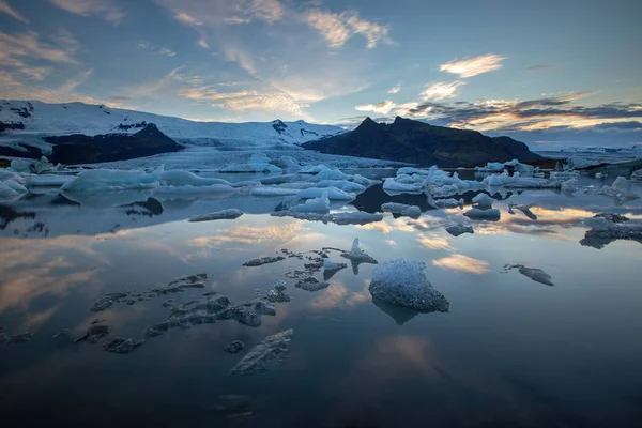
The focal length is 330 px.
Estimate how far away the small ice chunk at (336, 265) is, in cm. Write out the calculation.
Endpoints: (322, 263), (347, 266)
True size ~ 36.9 cm
Size in the image = sqrt((347 - 322)**2 + (266 - 263)**2) = 25 px
Depth = focal length * true size / size in the image = 330 * 36.9 / 25 = 487.1 cm
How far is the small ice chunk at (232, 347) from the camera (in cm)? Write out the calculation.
Endpoints: (224, 351), (242, 341)
True size ~ 17.5 cm
Size in the image = sqrt((242 - 224)**2 + (351 - 341)**2) = 21 px
Depth = focal length * true size / size in the image = 330 * 17.5 / 21 = 275.0 cm
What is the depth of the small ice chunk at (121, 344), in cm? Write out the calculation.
Endpoints: (105, 344), (139, 347)
True size ~ 29.4 cm
Size in the image = sqrt((139 - 105)**2 + (347 - 344)**2) = 34 px
Depth = focal length * true size / size in the image = 330 * 29.4 / 34 = 285.4 cm
